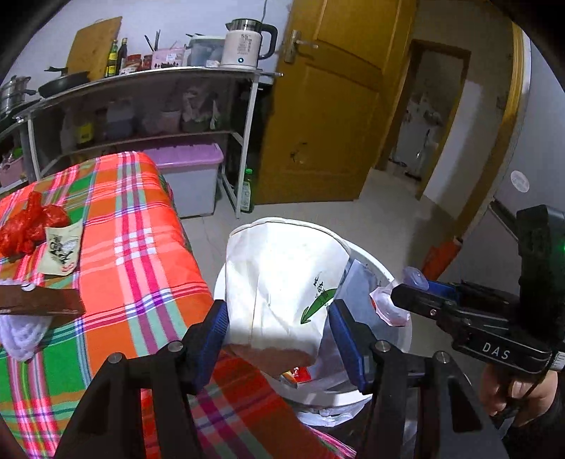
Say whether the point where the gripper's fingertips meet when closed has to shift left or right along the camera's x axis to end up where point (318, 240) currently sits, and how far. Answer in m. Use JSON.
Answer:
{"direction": "right", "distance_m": 0.022}

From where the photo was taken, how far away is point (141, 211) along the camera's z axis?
21.9cm

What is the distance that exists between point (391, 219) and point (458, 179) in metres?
1.13

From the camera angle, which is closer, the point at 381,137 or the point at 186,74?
the point at 186,74

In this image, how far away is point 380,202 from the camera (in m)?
1.69

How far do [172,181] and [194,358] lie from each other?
950mm

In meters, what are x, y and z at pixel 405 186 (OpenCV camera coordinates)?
(1.543, -0.742, 2.283)

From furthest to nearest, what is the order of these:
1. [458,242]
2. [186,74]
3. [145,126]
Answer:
[145,126], [458,242], [186,74]

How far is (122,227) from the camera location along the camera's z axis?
0.19 meters

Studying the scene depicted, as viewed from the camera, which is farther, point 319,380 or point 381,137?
point 381,137

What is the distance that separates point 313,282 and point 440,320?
98mm

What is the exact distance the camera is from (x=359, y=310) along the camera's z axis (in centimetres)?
31.6

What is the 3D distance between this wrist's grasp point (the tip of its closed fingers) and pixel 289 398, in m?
0.09

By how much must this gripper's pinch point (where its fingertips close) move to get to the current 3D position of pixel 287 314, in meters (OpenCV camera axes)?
(0.004, -0.002, -0.028)

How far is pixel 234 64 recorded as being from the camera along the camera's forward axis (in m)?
0.58

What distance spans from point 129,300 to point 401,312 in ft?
0.74

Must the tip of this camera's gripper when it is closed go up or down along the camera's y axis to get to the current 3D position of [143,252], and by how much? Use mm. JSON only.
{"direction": "up", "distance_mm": 30}

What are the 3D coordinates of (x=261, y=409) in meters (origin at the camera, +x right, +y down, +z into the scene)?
(-0.012, 0.102, 0.107)

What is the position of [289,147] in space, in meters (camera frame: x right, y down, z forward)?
(0.049, -0.518, 1.053)

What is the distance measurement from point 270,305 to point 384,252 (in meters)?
1.22

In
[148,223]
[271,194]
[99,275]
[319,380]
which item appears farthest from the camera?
[271,194]

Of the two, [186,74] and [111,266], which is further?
[186,74]

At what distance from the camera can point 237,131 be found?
3.304ft

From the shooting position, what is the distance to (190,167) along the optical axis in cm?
83.2

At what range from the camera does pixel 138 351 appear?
112 mm

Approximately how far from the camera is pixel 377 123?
1137 mm

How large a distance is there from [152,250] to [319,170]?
1.20 metres
